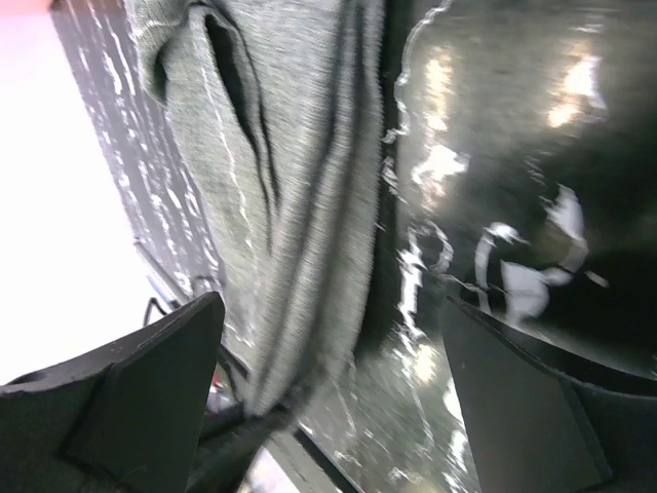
- Which one is deeper in the image, pixel x=2, y=341 or pixel x=84, y=451?
- pixel x=2, y=341
- Say which is more distant from the camera: pixel x=406, y=288 or pixel x=395, y=58.
- pixel x=406, y=288
- What's the z-distance of pixel x=27, y=210 from the camera?
- ~0.652 meters
- Checking: how far is pixel x=338, y=278 from my camera right now?
- ~0.190 meters
- what's the real distance pixel x=84, y=451 to pixel x=395, y=58
- ~0.132 meters
- Let me check the distance from pixel x=2, y=341 to pixel x=406, y=288.
- ~0.828 meters
